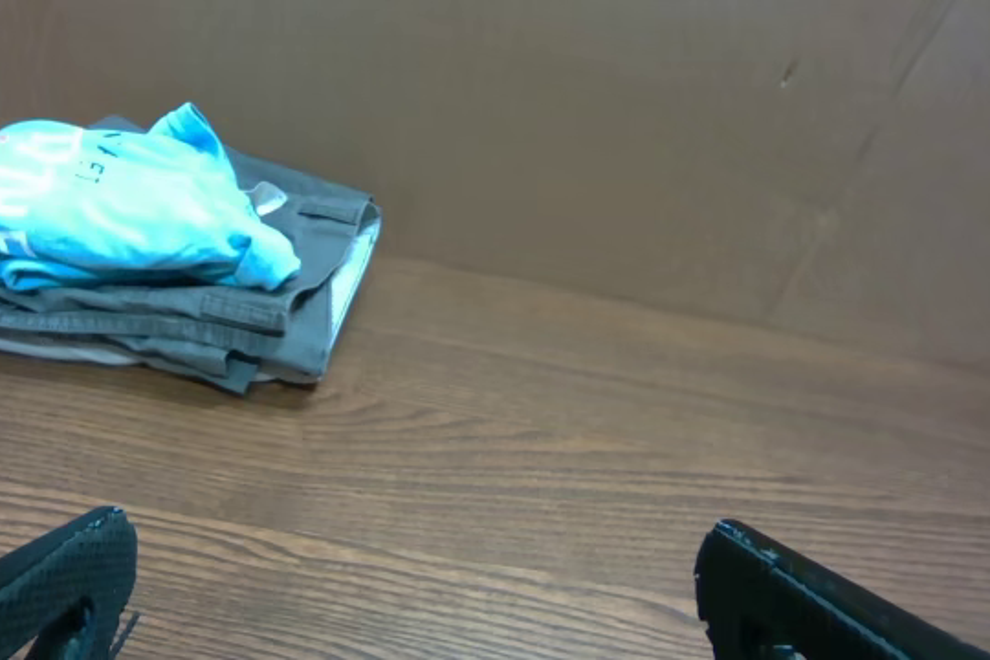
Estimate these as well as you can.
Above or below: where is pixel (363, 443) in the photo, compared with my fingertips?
above
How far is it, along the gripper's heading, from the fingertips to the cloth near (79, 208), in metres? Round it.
0.26 metres
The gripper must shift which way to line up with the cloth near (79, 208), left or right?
left
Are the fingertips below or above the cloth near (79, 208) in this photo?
below
